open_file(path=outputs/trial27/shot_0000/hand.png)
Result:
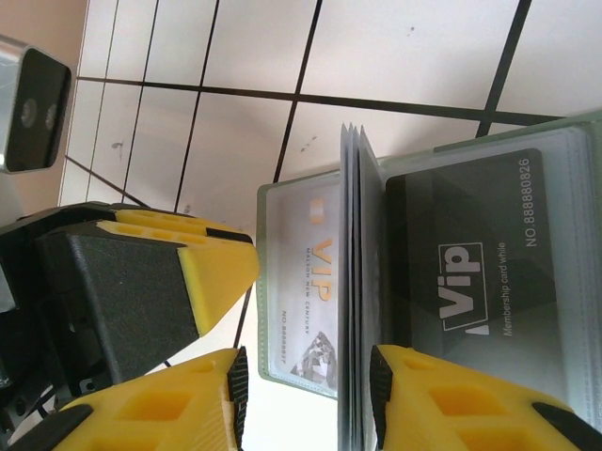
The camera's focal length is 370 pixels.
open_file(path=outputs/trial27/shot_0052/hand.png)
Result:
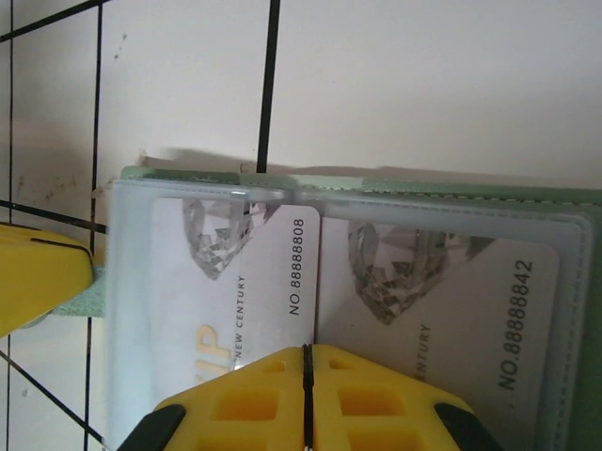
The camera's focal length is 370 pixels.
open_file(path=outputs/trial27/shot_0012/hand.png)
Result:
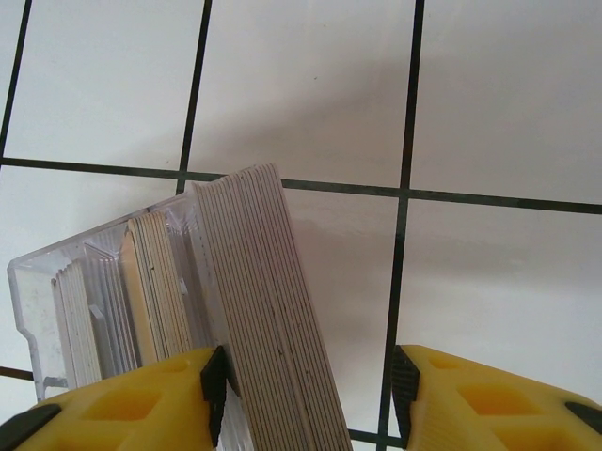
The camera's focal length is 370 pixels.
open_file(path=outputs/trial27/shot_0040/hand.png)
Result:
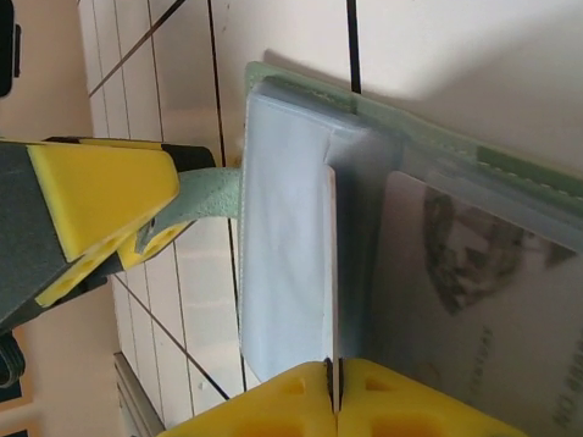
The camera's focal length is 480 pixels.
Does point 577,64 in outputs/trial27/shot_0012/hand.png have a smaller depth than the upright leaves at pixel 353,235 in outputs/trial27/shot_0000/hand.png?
No
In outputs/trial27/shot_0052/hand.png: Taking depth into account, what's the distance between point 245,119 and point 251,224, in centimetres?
3.8
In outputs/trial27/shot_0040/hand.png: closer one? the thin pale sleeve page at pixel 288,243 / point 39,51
thin pale sleeve page at pixel 288,243
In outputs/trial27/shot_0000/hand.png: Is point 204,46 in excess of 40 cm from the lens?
No
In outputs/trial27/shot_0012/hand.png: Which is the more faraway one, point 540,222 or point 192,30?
point 192,30
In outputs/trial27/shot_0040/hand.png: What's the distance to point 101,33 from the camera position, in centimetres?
43.6
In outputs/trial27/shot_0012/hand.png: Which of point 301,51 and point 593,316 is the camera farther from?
point 301,51
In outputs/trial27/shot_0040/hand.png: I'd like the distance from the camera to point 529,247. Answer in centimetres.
7.4
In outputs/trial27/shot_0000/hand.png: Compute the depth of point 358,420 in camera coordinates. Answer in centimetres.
9.2
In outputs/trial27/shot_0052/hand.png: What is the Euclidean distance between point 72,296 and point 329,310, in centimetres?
10.9
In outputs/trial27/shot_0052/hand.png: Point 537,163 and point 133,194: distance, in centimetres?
11.4
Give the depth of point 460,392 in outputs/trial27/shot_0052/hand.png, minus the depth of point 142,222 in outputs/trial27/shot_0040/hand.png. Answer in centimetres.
-9.0
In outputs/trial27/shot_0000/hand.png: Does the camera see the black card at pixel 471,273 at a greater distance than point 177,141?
No
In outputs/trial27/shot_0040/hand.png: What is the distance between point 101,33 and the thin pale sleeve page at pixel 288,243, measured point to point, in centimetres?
38.6
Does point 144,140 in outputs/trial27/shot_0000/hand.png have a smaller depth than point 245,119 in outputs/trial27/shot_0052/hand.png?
No
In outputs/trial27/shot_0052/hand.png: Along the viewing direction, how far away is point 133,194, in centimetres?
12.3
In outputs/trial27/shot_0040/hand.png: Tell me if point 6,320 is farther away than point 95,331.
No
